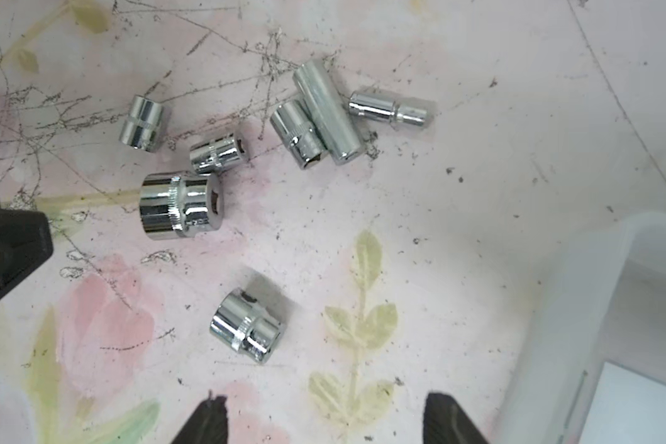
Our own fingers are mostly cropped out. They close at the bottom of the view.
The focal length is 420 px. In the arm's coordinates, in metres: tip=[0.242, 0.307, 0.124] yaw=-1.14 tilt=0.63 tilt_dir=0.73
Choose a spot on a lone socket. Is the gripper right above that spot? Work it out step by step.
Lone socket: at (247, 326)
Going straight down, the gripper lands at: (372, 325)
Gap right in the picture ≈ -0.055 m
Gap up in the picture ≈ 0.001 m
Picture right, in the arm's axes = (cos(yaw), sin(yaw)) = (cos(-1.14), sin(-1.14)) = (0.418, -0.909)
Picture up, in the arm's axes = (-sin(yaw), cos(yaw)) = (0.909, 0.418)
Move = gap right · picture right + gap up · picture up = -0.055 · (0.418, -0.909) + 0.001 · (0.909, 0.418) = (-0.022, 0.050) m
Target = tip + move = (0.242, 0.307) + (-0.022, 0.050) = (0.220, 0.357) m
Distance to move = √((-0.022)² + 0.050²) = 0.055 m
Lined up (within 0.02 m)? 0.055 ≥ 0.02, so no
